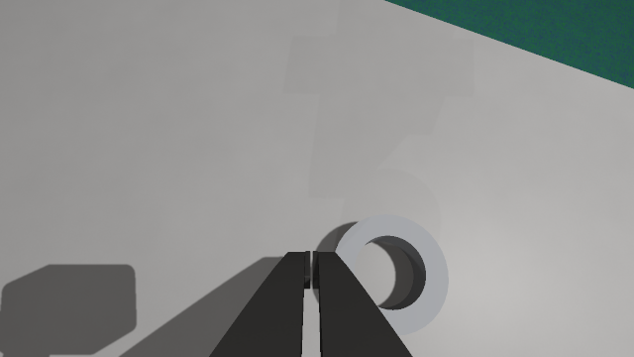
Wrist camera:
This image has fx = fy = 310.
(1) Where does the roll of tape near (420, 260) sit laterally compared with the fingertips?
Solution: right by 50 millimeters
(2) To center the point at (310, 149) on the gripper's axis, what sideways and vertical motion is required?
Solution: left by 1 millimeter and up by 37 millimeters
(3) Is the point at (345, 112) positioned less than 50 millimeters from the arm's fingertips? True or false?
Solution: false
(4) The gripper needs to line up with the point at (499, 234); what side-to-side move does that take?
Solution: right by 99 millimeters
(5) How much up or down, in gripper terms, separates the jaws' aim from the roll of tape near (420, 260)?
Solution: down by 5 millimeters
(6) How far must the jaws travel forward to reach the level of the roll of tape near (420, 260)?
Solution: around 5 millimeters
